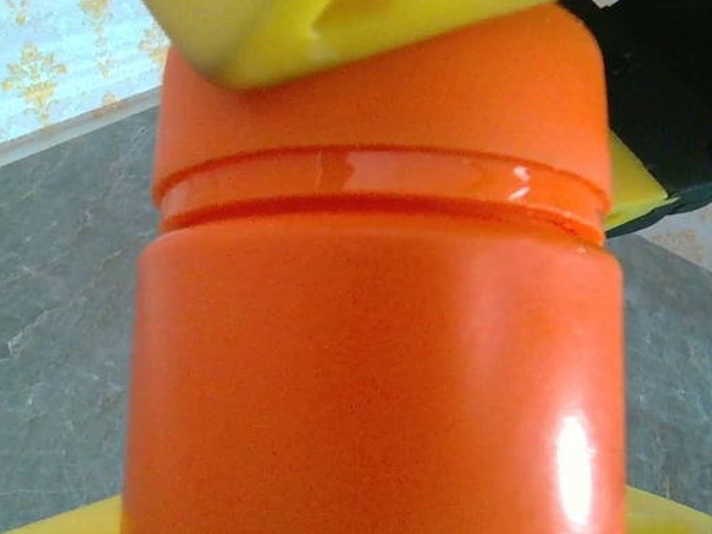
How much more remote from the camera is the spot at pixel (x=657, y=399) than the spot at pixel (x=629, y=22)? 29.3 cm
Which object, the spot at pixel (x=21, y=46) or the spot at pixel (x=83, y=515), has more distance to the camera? the spot at pixel (x=21, y=46)
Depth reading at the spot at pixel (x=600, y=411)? 5.3 cm
